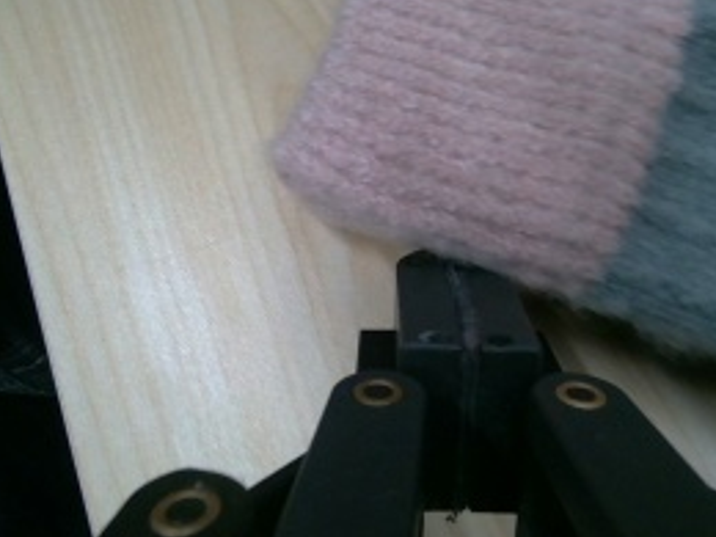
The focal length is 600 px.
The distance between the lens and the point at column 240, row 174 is 5 in.
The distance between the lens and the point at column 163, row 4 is 6 in.
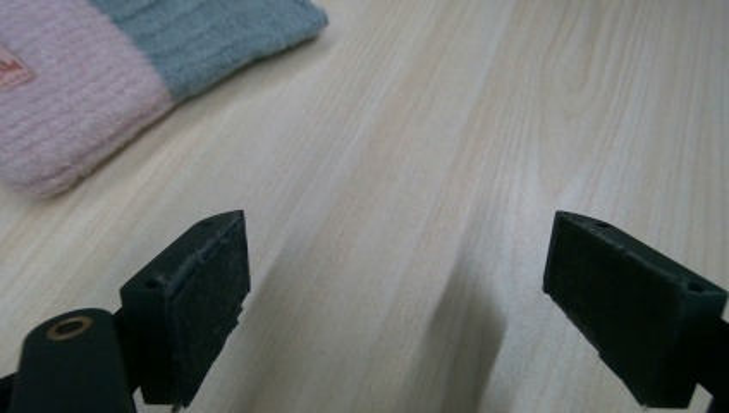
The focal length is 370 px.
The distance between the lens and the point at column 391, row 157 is 5 in.
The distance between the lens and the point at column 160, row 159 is 5 in.
